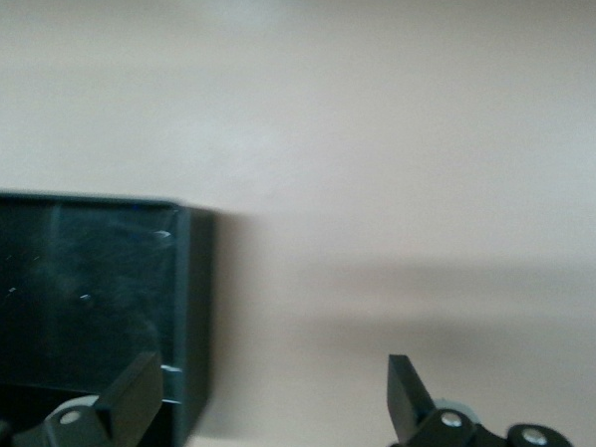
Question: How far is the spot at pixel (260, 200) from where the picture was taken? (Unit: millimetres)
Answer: 409 mm

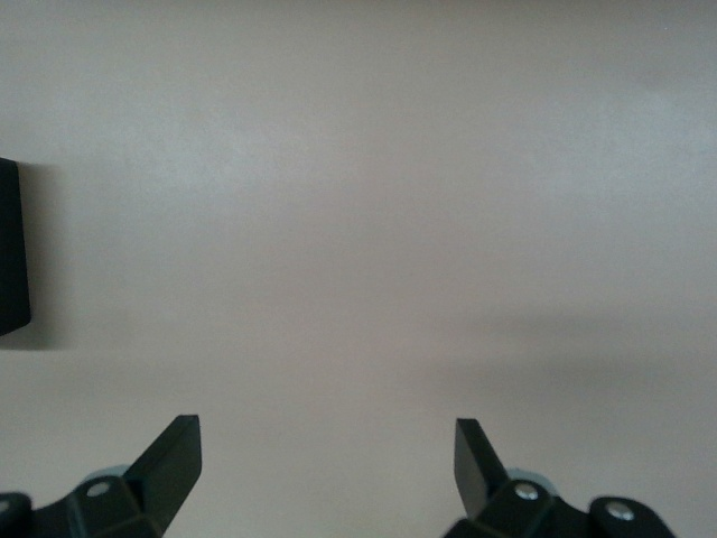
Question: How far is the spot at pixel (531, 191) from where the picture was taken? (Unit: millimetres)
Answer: 547 mm

